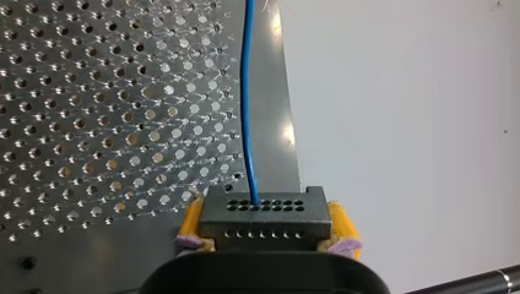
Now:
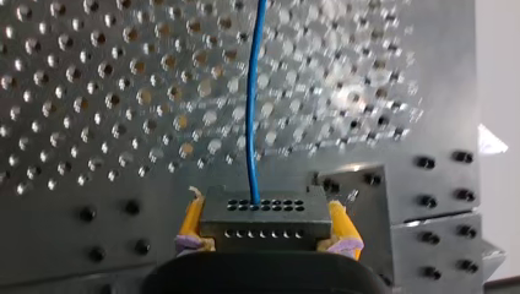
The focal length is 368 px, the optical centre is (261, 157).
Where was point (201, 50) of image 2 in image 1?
[85, 142]
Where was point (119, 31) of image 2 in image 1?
[21, 129]
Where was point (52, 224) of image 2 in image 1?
out of view
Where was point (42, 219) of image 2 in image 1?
out of view
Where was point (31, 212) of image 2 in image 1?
out of view
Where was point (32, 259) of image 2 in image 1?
out of view
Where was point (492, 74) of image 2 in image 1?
[312, 151]
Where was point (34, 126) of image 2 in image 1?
out of view
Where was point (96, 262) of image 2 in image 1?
out of view
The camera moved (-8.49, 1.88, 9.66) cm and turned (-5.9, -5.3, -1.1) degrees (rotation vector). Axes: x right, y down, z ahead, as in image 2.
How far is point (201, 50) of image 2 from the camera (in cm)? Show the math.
Match in image 1: (85, 142)
Lens distortion: small
With the camera's turn undone = (85, 142) rotated by (5.9, 5.3, 1.1) degrees = (124, 102)
Parallax in x = 124 - 201 = -77 px
Pixels from centre = 124 - 261 = -137 px
Depth = (focal length * move right - pixels from centre * move ahead) / parallax = (368 * (-8.49) - (-137) * 9.66) / (-77) = (-3124.32 - (-1323.42)) / (-77) = -1800.9 / (-77) = 23.4 cm
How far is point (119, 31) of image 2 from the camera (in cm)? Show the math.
Match in image 1: (21, 129)
Lens distortion: small
With the camera's turn undone = (21, 129) rotated by (5.9, 5.3, 1.1) degrees = (65, 89)
Parallax in y = 89 - 31 = 58 px
Pixels from centre = 89 - 157 = -68 px
Depth = (focal length * move down - pixels from centre * move ahead) / parallax = (368 * 1.88 - (-68) * 9.66) / 58 = (691.84 - (-656.88)) / 58 = 1348.72 / 58 = 23.3 cm
